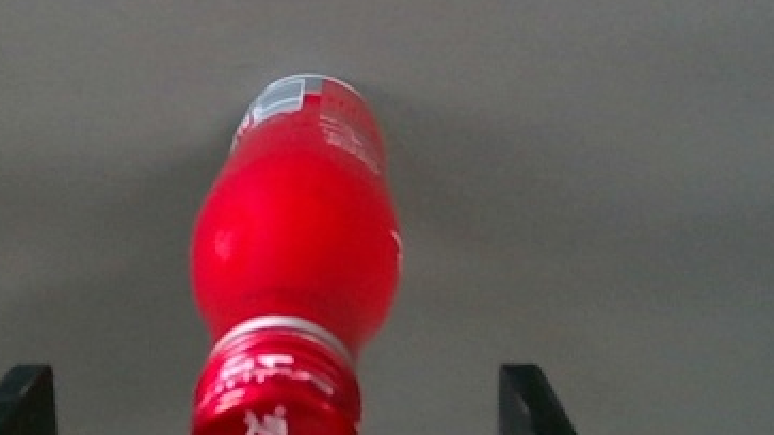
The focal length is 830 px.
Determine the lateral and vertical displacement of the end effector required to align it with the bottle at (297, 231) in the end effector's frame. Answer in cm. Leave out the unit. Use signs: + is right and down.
(0.5, -2.5)
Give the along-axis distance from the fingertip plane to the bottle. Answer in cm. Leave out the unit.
1.7
